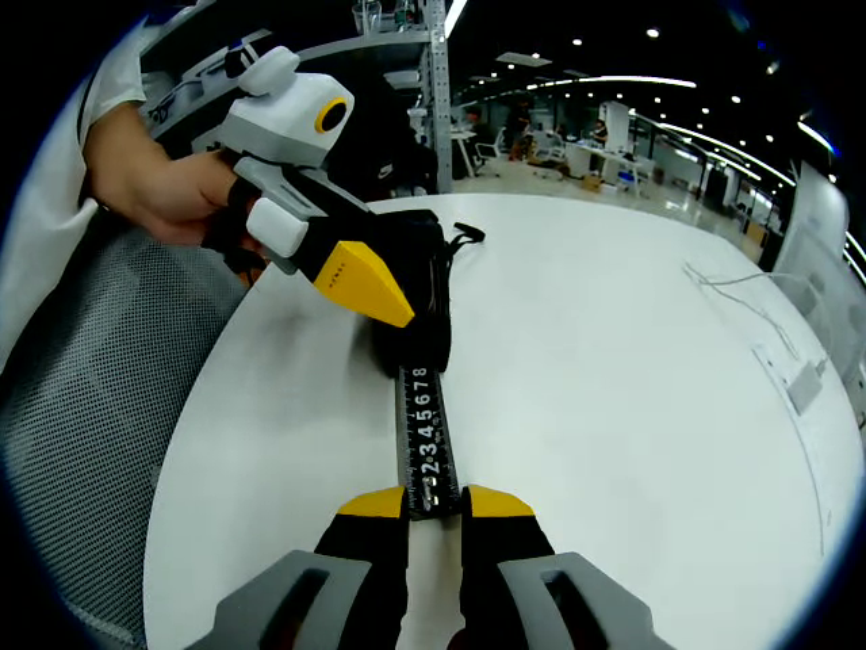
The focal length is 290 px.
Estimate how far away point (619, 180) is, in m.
3.12
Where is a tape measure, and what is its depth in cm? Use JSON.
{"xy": [425, 461], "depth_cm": 11.9}
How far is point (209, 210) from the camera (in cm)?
11.7
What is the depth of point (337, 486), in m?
0.13
